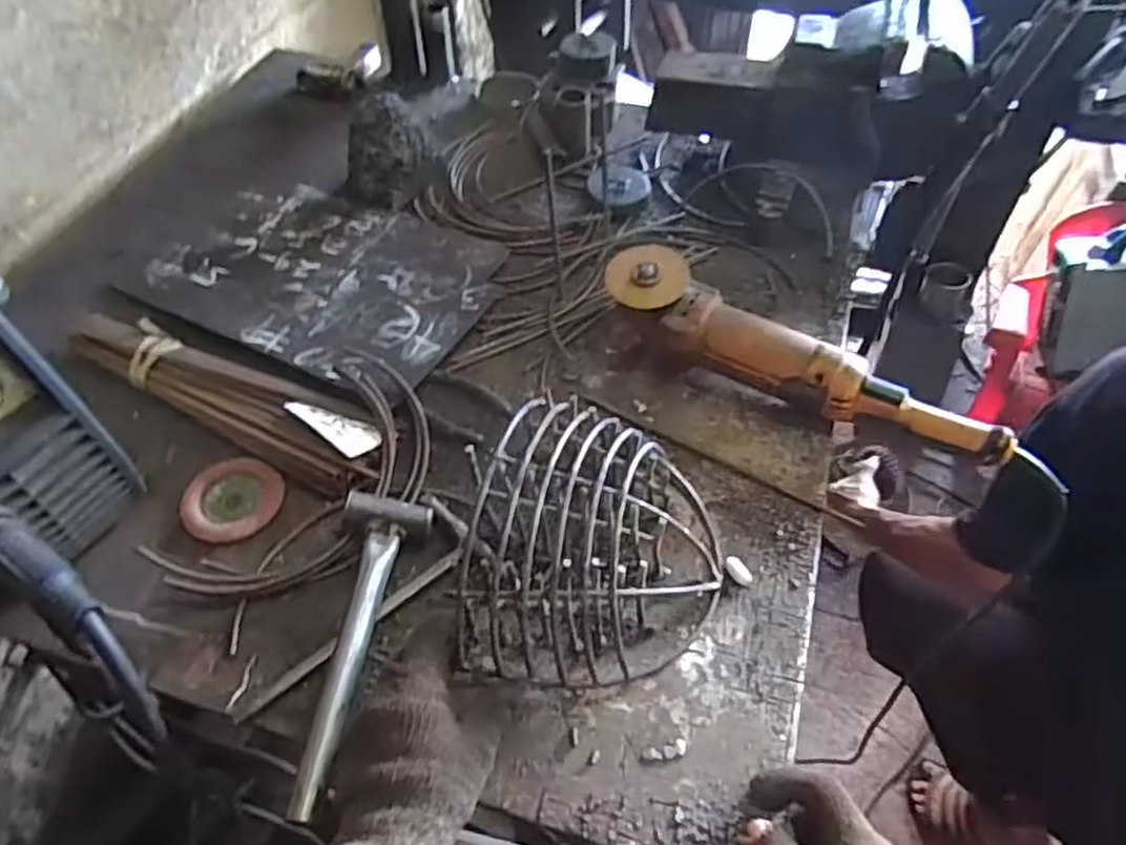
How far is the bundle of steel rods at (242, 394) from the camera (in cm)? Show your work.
Opposite edges: (92, 313), (376, 478)
Actual size across the line of sight ≈ 31.3 cm
Size in the image = √((376 - 92)² + (478 - 313)²) = 328 px
Focal length ≈ 750 px
Distance = focal length × actual size / size in the image = 750 × 31.3 / 328 = 71.6 cm
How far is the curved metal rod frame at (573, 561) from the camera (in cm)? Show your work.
Opposite edges: (573, 394), (573, 691)
Actual size across the line of sight ≈ 22.4 cm
Size in the image = 691 - 394 = 297 px
Distance = focal length × actual size / size in the image = 750 × 22.4 / 297 = 56.6 cm
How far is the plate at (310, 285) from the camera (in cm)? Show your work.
Opposite edges: (137, 257), (443, 359)
Actual size across the line of sight ≈ 36.2 cm
Size in the image = √((443 - 137)² + (359 - 257)²) = 323 px
Distance = focal length × actual size / size in the image = 750 × 36.2 / 323 = 84.1 cm
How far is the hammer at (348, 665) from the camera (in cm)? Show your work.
Opposite edges: (378, 496), (308, 824)
Actual size across the line of sight ≈ 25.0 cm
Size in the image = √((378 - 308)² + (824 - 496)²) = 335 px
Distance = focal length × actual size / size in the image = 750 × 25.0 / 335 = 56.0 cm
